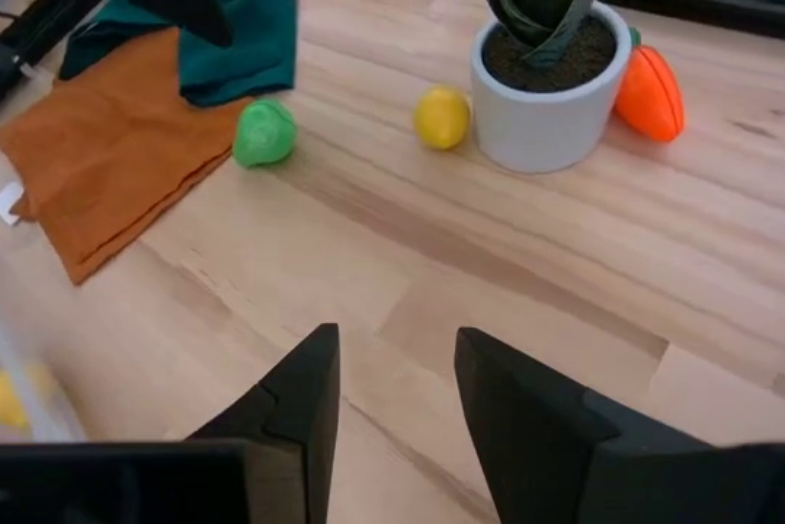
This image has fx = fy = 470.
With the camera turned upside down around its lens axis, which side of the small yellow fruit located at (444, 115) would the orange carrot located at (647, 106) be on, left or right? left
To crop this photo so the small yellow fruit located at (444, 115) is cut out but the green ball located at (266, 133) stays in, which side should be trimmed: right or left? right
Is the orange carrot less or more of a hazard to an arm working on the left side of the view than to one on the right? less
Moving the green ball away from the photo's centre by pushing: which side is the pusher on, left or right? right
